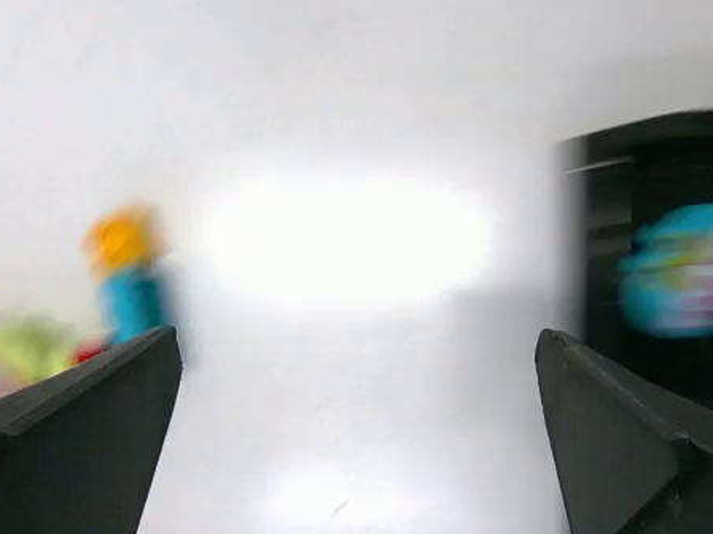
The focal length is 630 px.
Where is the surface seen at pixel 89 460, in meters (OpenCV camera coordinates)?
(-0.045, 0.033, 0.106)

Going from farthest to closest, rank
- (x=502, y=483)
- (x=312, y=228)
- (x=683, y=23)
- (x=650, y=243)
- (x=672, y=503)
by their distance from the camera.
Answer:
(x=312, y=228), (x=502, y=483), (x=683, y=23), (x=650, y=243), (x=672, y=503)

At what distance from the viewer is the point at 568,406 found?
123 millimetres

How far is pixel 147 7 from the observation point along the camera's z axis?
1.298 ft

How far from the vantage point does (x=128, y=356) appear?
0.123 m

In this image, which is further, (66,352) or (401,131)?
(66,352)

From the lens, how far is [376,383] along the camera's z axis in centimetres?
35.4

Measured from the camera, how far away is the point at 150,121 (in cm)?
39.7

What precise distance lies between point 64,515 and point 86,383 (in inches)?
0.82

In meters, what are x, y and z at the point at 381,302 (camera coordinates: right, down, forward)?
(0.014, 0.020, 0.352)

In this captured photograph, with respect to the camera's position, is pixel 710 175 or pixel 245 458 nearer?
pixel 710 175

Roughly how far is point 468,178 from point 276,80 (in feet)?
0.424

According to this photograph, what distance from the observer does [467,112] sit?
334mm

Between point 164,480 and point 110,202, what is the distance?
0.595 ft

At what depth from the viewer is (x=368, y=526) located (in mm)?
358

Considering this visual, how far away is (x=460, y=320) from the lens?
338 mm

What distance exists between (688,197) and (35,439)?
29.8cm

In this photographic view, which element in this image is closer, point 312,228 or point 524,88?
point 524,88

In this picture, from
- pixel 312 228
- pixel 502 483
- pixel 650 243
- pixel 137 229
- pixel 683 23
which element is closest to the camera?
pixel 650 243

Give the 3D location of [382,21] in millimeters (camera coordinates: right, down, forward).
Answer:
(15, -138, 347)

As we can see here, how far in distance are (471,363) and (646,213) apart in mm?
118

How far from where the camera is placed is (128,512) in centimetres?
12.2
